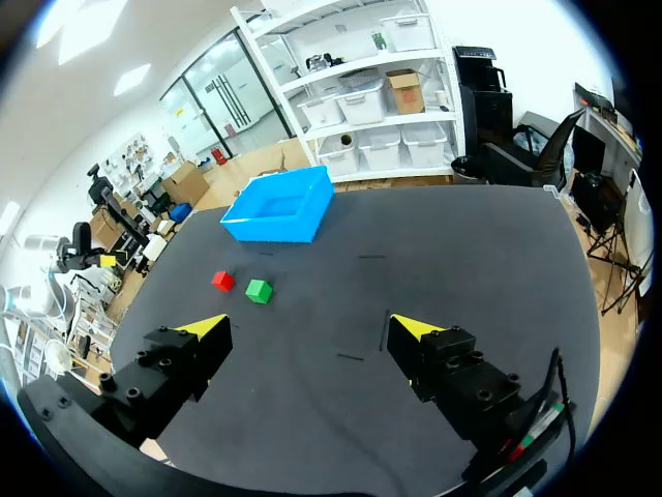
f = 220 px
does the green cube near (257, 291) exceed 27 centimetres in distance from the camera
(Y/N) Y
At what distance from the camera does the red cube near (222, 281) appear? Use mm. about 402 millimetres
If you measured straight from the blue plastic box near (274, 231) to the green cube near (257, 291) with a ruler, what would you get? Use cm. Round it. about 13 centimetres
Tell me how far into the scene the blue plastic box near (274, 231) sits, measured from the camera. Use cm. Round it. about 42 centimetres
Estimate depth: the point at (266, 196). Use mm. about 584 millimetres
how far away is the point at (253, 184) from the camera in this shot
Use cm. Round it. about 56 centimetres
